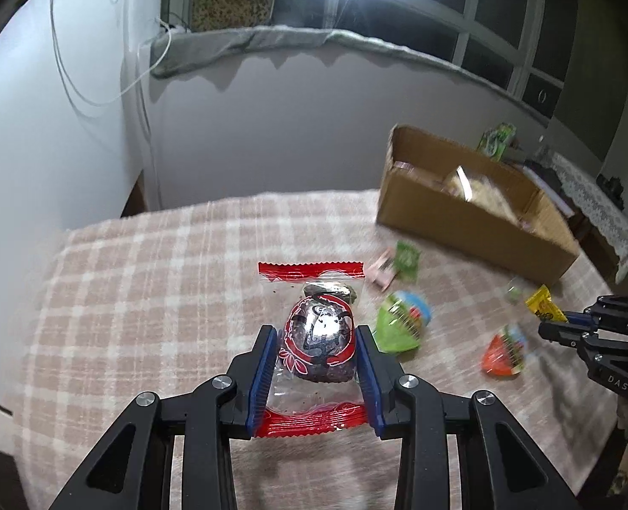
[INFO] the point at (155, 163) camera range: 0.55 metres
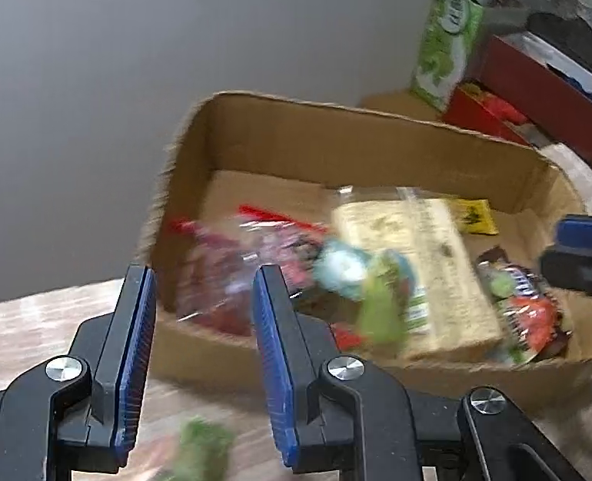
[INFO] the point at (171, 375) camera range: 0.22 metres
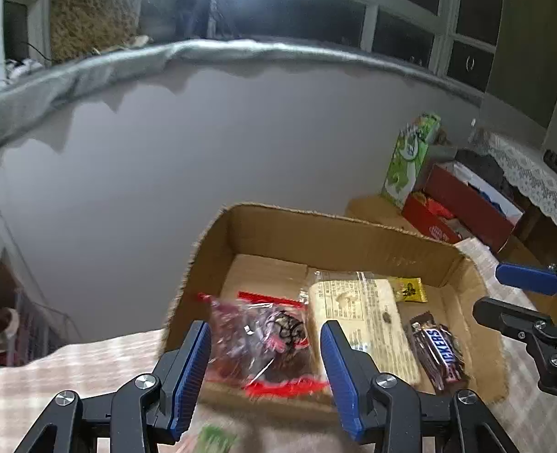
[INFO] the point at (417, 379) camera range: 0.17 metres
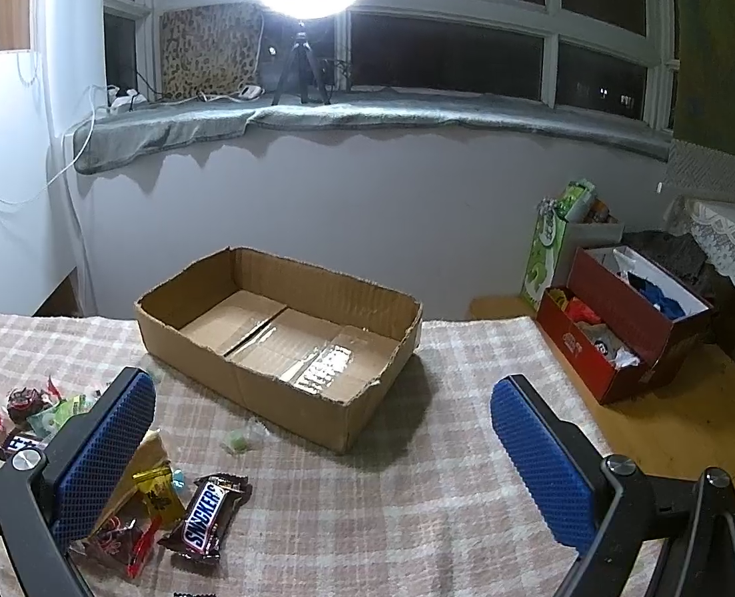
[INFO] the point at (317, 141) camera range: 0.75 metres
